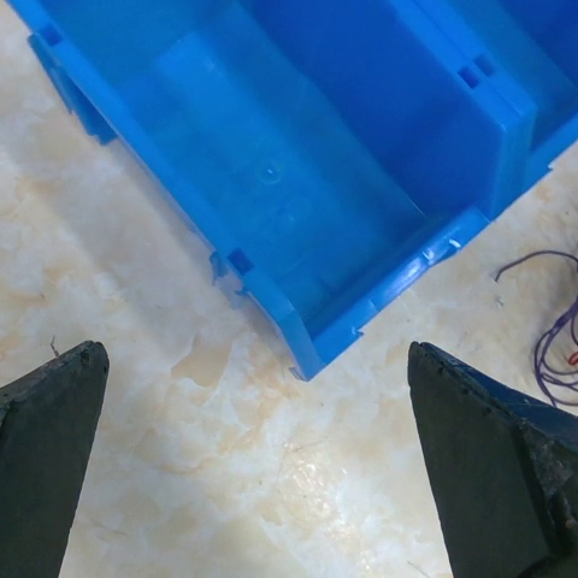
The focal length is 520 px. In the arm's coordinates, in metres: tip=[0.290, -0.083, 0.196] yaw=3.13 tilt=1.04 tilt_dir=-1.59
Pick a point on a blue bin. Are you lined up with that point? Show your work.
Blue bin: at (341, 125)
Where the gripper would land, going straight down: (252, 370)
Gap right in the picture ≈ 0.060 m
Gap up in the picture ≈ 0.164 m
Picture right, in the arm's axes = (cos(yaw), sin(yaw)) = (cos(3.13), sin(3.13)) = (-1.000, 0.012)
Picture up, in the arm's axes = (-sin(yaw), cos(yaw)) = (-0.012, -1.000)
Move = gap right * picture right + gap up * picture up = 0.060 * (-1.000, 0.012) + 0.164 * (-0.012, -1.000) = (-0.062, -0.163) m
New position = tip + move = (0.290, -0.083) + (-0.062, -0.163) = (0.228, -0.246) m
Length of the move = sqrt((-0.062)^2 + (-0.163)^2) = 0.174 m
Lined up (within 0.02 m)? 0.174 >= 0.02, so no
